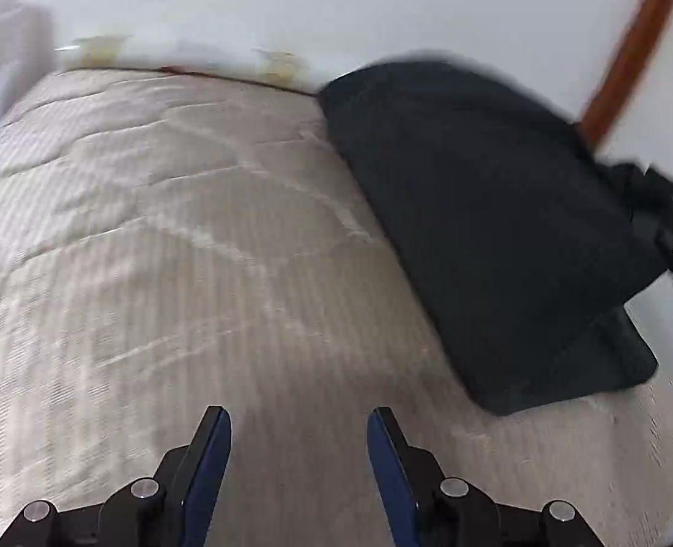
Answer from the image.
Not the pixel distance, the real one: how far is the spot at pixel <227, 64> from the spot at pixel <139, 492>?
19.6 inches
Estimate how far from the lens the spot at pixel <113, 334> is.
5.6 inches
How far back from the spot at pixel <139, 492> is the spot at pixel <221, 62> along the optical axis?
14.1 inches
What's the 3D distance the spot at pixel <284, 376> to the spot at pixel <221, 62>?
17.1 inches
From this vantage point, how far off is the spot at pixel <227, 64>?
16.8 inches
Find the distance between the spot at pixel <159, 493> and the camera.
2.5 inches
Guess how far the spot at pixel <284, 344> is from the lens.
7.0 inches
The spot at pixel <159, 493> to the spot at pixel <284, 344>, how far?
4.5 inches
